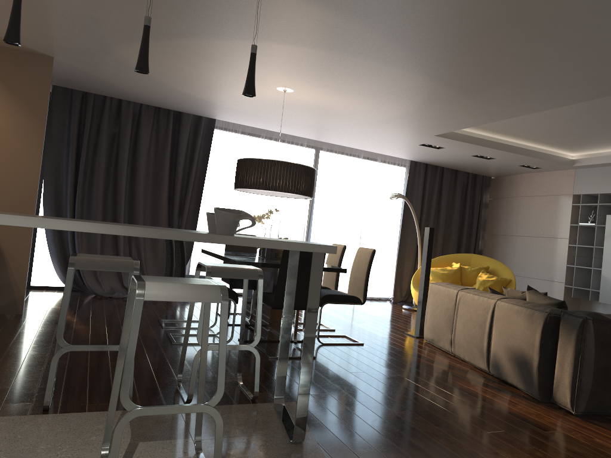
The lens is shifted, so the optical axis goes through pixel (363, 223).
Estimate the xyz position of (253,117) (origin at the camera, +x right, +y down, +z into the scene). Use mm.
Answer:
(-1435, -1401, 6894)

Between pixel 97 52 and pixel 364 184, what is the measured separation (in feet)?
16.6

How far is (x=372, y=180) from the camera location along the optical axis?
9296mm

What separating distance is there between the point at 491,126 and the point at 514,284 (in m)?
2.30

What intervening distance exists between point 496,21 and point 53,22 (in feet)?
11.2

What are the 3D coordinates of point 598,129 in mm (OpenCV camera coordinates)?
(2872, -1157, 6413)

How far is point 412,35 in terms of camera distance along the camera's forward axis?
3664mm

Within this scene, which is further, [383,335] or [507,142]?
[507,142]

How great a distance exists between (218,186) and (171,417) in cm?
539

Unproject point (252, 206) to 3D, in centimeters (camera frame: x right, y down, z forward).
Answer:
(-169, -26, 802)

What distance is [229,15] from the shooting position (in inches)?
143

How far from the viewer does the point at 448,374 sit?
437cm

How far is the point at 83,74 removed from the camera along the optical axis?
18.4 ft

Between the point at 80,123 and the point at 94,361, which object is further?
the point at 80,123

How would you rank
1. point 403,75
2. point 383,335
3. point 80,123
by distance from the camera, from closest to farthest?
point 403,75 < point 383,335 < point 80,123

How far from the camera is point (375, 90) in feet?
16.8

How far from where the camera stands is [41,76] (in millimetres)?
5050

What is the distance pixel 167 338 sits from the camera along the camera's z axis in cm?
464

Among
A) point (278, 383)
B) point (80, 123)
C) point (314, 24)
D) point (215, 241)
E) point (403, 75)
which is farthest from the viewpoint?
point (80, 123)

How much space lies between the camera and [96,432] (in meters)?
2.50

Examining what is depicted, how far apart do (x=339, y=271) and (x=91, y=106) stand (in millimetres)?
4151

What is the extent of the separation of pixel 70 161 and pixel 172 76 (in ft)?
7.30

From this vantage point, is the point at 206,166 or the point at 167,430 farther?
the point at 206,166
